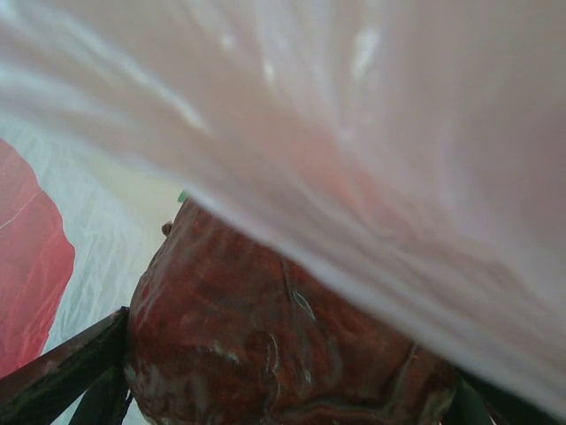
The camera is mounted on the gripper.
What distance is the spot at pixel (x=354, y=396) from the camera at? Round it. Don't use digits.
Five centimetres
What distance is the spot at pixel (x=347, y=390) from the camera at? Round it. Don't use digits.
Five centimetres
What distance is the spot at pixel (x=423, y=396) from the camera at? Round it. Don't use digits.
Five centimetres
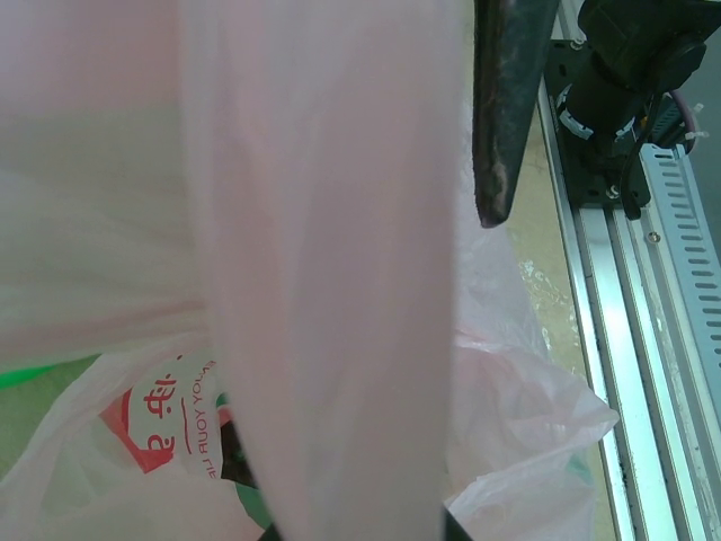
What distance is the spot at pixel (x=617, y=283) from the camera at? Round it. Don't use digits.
Thirty-six centimetres
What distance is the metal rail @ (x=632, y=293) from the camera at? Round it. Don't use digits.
Thirty-six centimetres
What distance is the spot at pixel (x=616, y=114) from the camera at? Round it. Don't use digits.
Thirty-eight centimetres
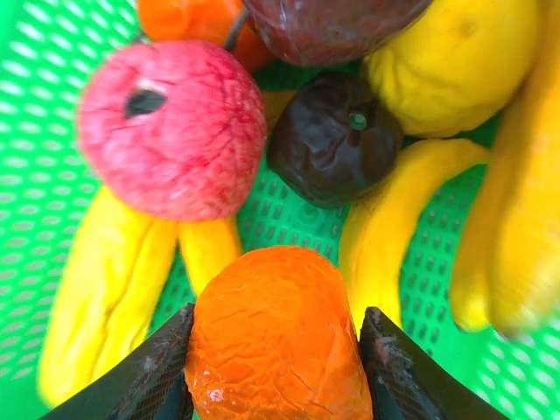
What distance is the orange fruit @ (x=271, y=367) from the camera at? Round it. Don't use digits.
Seven centimetres
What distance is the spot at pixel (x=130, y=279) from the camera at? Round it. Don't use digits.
Fifteen centimetres
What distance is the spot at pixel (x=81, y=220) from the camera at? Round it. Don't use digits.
Sixteen centimetres
